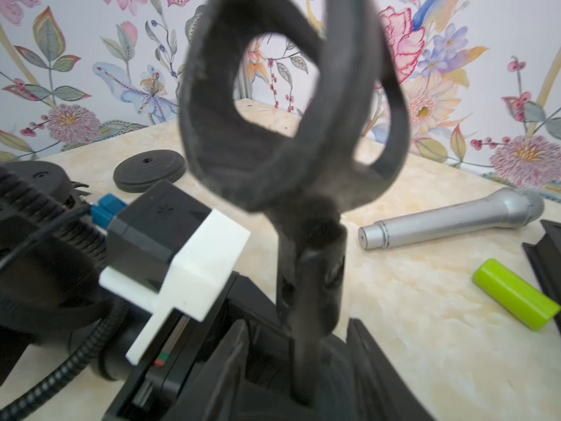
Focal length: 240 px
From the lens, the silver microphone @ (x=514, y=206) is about 28.6 centimeters away.
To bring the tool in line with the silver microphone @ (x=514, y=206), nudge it right.
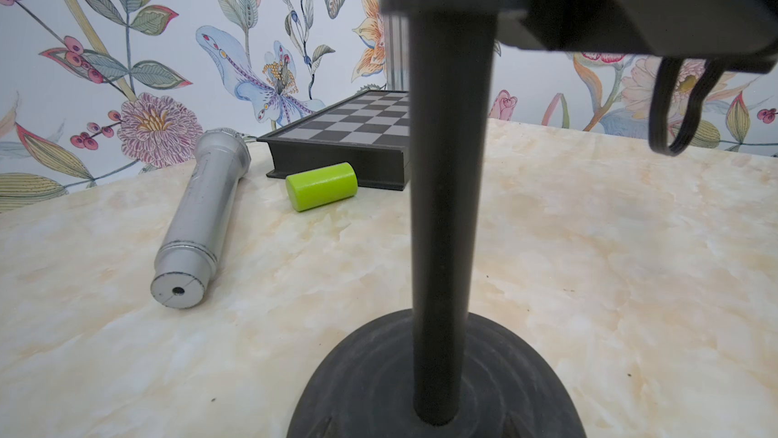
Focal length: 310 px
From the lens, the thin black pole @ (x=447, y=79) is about 4.7 centimeters away.
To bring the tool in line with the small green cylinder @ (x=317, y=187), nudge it left.
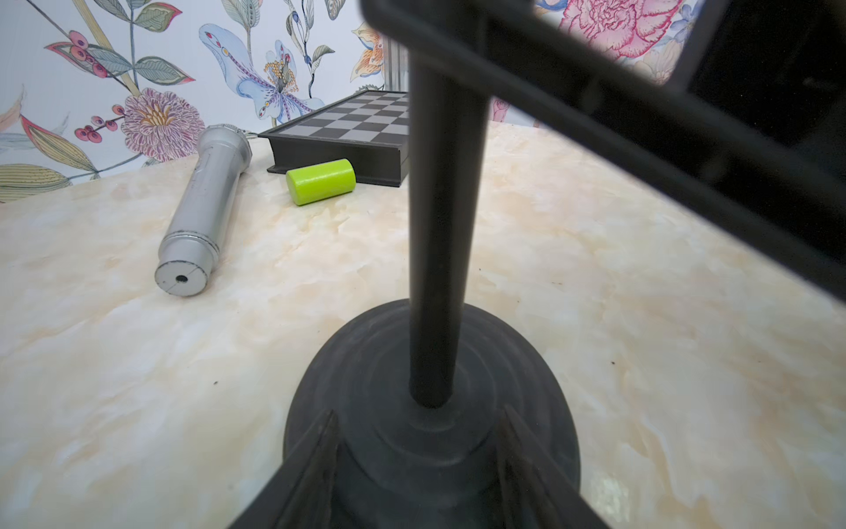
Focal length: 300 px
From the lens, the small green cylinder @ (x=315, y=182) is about 26.8 centimeters away.
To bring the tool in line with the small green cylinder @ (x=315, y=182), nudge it left.
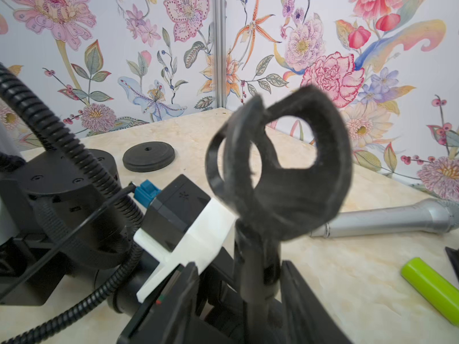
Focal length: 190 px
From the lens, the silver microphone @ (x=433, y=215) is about 28.4 centimeters away.
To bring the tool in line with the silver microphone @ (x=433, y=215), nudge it right.
